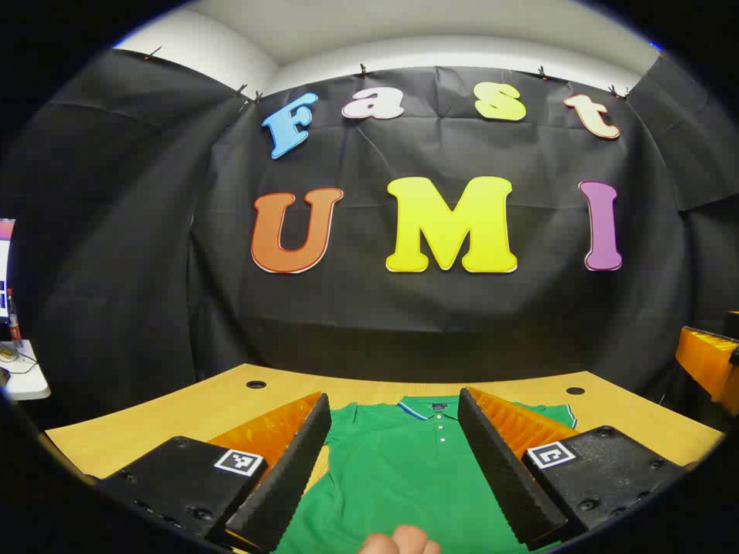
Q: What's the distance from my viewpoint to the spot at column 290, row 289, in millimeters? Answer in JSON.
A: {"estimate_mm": 673}
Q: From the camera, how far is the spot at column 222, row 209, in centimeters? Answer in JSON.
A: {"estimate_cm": 71.5}
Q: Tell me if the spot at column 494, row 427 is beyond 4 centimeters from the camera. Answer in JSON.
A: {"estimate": true}
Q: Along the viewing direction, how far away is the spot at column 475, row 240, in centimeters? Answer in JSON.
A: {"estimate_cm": 58.3}
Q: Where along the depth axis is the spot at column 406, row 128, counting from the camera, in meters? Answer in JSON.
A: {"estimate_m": 0.658}
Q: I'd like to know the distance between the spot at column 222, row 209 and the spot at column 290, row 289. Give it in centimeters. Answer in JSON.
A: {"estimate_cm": 42.0}
